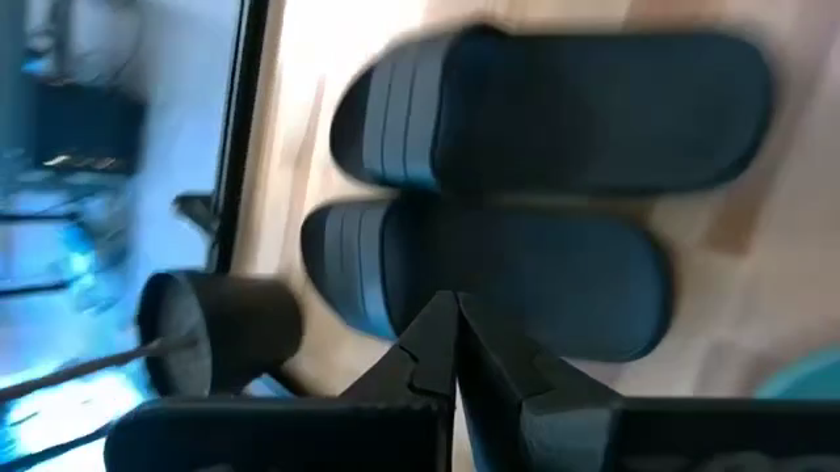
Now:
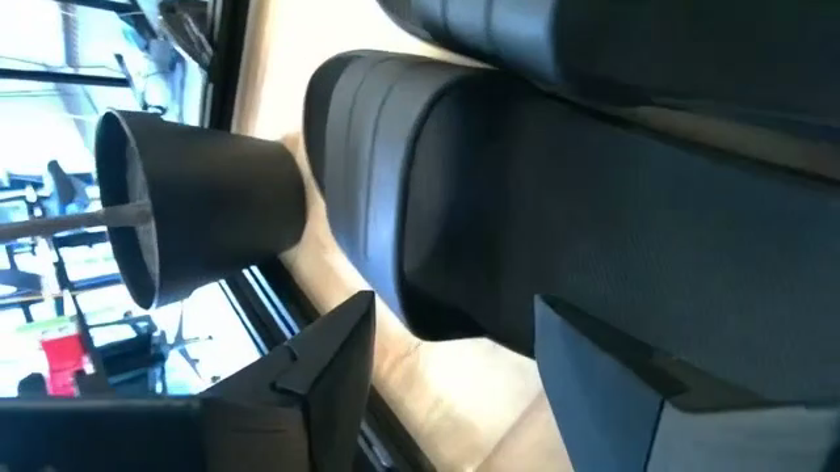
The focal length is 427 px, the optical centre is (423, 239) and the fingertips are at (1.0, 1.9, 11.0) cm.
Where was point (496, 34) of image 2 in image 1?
[411, 178]
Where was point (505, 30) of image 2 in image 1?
[415, 175]
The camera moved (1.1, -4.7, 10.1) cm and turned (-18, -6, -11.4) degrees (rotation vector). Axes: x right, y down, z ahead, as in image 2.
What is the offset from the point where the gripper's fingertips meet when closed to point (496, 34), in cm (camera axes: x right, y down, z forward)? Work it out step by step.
Same point in image 1: (411, 178)
Lens distortion: small, but there's too little parallax to triangulate reliably
Depth ~ 11.2 cm
Right of the camera = (x - centre x) * depth / focal length = (496 - 423) * 11.2 / 427 = 1.9 cm
Down from the camera = (y - centre y) * depth / focal length = (34 - 239) * 11.2 / 427 = -5.4 cm
From the fingertips = (right, down, depth) - fingertips = (1.9, -5.4, 11.2) - (1.0, 1.9, 11.0) = (0.9, -7.3, 0.2) cm
Is that point where the fingertips would close? no
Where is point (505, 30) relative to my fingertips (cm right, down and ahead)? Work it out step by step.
Same point in image 1: (415, 175)
Lens distortion: small, but there's too little parallax to triangulate reliably
Depth ~ 10.9 cm
Right of the camera = (x - centre x) * depth / focal length = (505 - 423) * 10.9 / 427 = 2.1 cm
Down from the camera = (y - centre y) * depth / focal length = (30 - 239) * 10.9 / 427 = -5.3 cm
From the fingertips = (right, down, depth) - fingertips = (2.1, -5.3, 10.9) - (1.0, 1.9, 11.0) = (1.1, -7.2, -0.1) cm
Is that point where the fingertips would close? no
